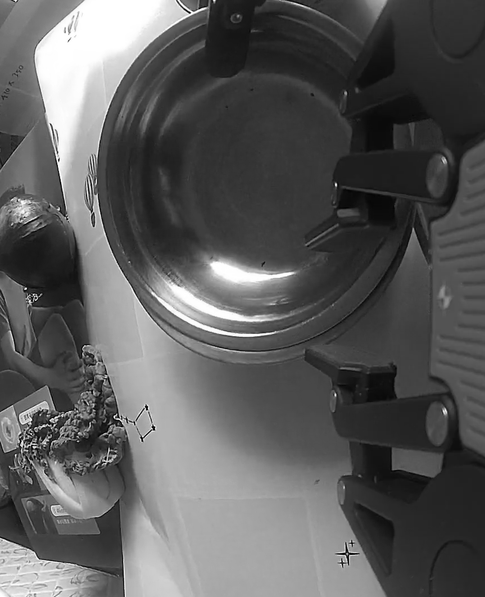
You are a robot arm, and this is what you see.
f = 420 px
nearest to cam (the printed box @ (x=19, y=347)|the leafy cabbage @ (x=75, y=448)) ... leafy cabbage
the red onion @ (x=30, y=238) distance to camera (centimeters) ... 34.9
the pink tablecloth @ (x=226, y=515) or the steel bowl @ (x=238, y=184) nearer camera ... steel bowl
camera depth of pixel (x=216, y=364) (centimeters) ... 25.8
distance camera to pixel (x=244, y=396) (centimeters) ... 24.8
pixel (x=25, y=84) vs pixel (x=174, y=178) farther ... pixel (x=25, y=84)
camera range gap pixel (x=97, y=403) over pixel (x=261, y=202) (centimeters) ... 15.1
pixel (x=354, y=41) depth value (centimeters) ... 13.8
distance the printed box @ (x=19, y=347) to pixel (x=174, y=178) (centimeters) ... 37.6
